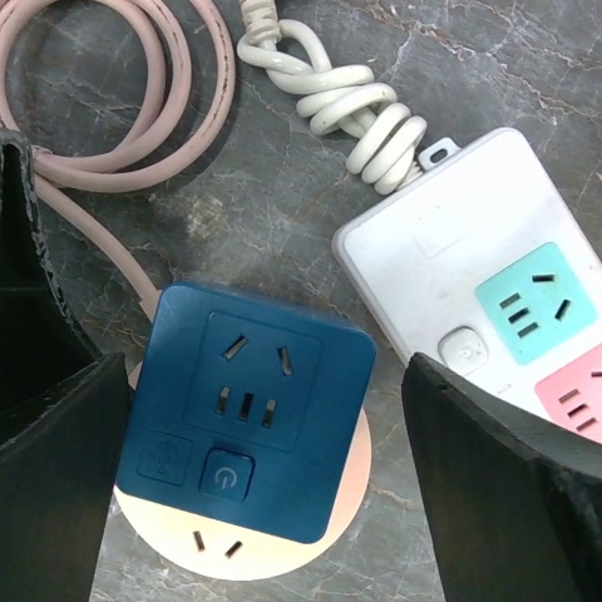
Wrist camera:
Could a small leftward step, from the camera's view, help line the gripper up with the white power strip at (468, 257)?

no

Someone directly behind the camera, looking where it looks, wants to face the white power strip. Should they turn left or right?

right

